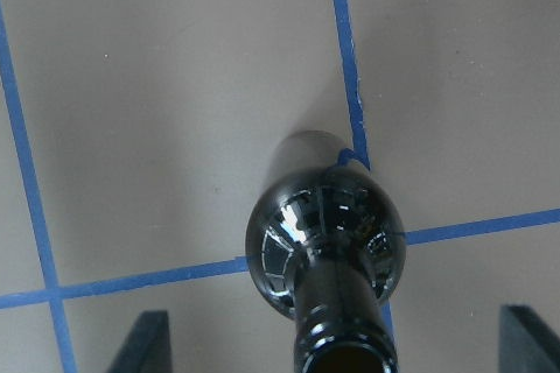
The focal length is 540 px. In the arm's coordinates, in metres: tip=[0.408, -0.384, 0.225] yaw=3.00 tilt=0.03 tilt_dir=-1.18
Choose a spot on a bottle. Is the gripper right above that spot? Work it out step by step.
Bottle: at (326, 243)
Going straight down, the gripper lands at: (331, 319)
Offset right in the picture ≈ 0.001 m
Offset up in the picture ≈ 0.007 m
Picture right, in the arm's axes = (cos(yaw), sin(yaw)) = (cos(3.00), sin(3.00)) = (-0.990, 0.141)
Picture up, in the arm's axes = (-sin(yaw), cos(yaw)) = (-0.141, -0.990)
Move = offset right * picture right + offset up * picture up = 0.001 * (-0.990, 0.141) + 0.007 * (-0.141, -0.990) = (-0.002, -0.007) m
Target = tip + move = (0.408, -0.384) + (-0.002, -0.007) = (0.406, -0.391) m
Distance to move = sqrt((-0.002)^2 + (-0.007)^2) = 0.007 m
Lined up (within 0.02 m)? 0.007 < 0.02, so yes
